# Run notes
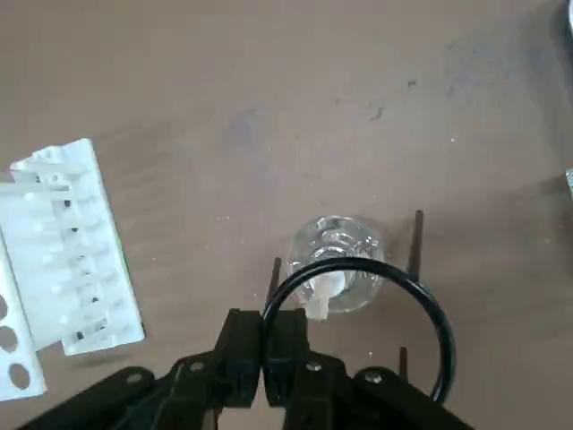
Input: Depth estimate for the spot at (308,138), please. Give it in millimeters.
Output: 311 mm
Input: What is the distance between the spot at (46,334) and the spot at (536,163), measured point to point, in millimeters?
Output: 440 mm
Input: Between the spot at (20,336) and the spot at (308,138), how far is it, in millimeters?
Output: 292 mm
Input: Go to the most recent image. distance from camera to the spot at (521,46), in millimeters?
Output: 267 mm
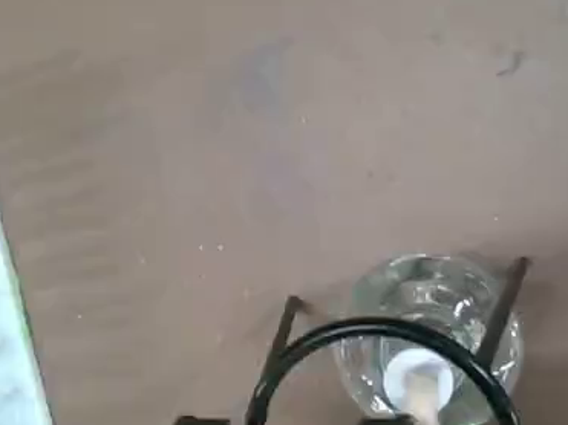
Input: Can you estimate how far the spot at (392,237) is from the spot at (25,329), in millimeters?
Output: 216 mm
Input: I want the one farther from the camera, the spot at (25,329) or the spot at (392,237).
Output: The spot at (25,329)
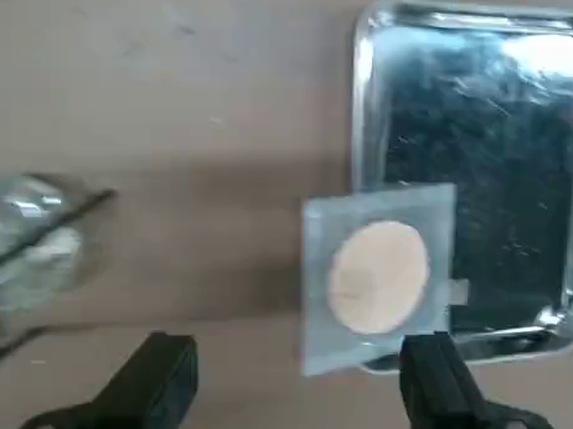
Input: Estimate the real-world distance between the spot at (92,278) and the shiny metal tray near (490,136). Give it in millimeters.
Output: 296 mm
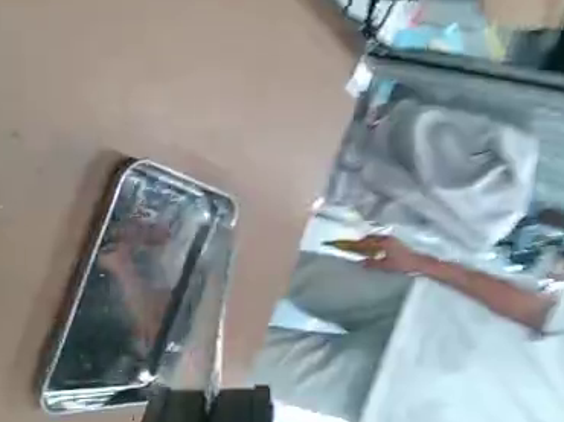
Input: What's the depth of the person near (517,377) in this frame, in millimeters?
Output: 1170 mm
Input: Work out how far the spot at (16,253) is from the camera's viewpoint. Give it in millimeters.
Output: 487 mm
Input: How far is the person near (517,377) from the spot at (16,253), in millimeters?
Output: 1012 mm
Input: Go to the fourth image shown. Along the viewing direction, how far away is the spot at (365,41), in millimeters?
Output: 907 mm
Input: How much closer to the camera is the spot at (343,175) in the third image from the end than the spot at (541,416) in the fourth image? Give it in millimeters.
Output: 843 mm
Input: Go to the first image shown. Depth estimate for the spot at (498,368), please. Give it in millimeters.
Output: 291 mm
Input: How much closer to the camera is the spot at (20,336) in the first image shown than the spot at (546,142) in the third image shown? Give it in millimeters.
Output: 68 mm
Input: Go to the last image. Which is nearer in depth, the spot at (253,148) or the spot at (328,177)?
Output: The spot at (253,148)
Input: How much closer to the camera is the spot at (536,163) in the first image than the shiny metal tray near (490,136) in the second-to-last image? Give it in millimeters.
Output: 71 mm
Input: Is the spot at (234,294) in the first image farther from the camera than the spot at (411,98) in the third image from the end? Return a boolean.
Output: True
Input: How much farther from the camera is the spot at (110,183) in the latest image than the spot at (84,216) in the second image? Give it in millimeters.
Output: 224 mm
